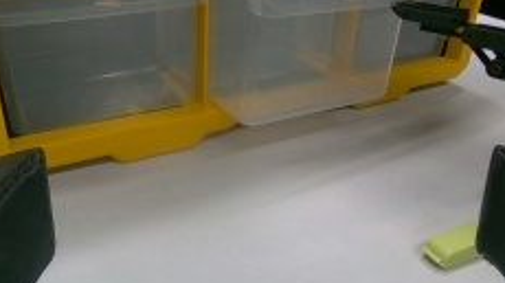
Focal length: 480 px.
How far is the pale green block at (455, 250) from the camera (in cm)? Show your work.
Real size ≈ 1.6 cm
Edges: (448, 230), (460, 263)
Apparent size = √((460 − 448)² + (263 − 230)²) = 35 px
Distance = focal length × real size / apparent size = 480 × 1.6 / 35 = 21.9 cm
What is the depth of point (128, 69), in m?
0.28
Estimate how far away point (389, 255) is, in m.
0.23
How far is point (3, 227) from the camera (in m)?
0.07
